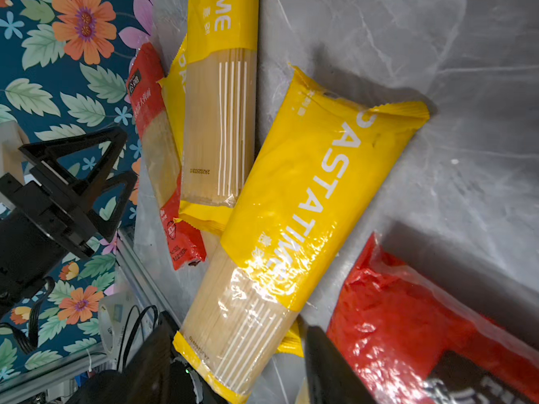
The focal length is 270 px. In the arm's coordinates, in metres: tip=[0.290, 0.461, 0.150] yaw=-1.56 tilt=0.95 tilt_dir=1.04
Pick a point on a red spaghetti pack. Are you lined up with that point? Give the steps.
Red spaghetti pack: pixel (158, 147)
Where the gripper would land if lowered straight down: (231, 338)
Error right in the picture ~ -0.258 m
Error up in the picture ~ 0.089 m
Picture right, in the arm's axes = (cos(yaw), sin(yaw)) = (cos(-1.56), sin(-1.56)) = (0.011, -1.000)
Picture up, in the arm's axes = (-sin(yaw), cos(yaw)) = (1.000, 0.011)
Move = error right * picture right + error up * picture up = -0.258 * (0.011, -1.000) + 0.089 * (1.000, 0.011) = (0.086, 0.259) m
New position = tip + move = (0.290, 0.461) + (0.086, 0.259) = (0.376, 0.720) m
Distance to move = sqrt(0.086**2 + 0.259**2) = 0.273 m
Lined up (within 0.02 m)? 0.273 >= 0.02, so no
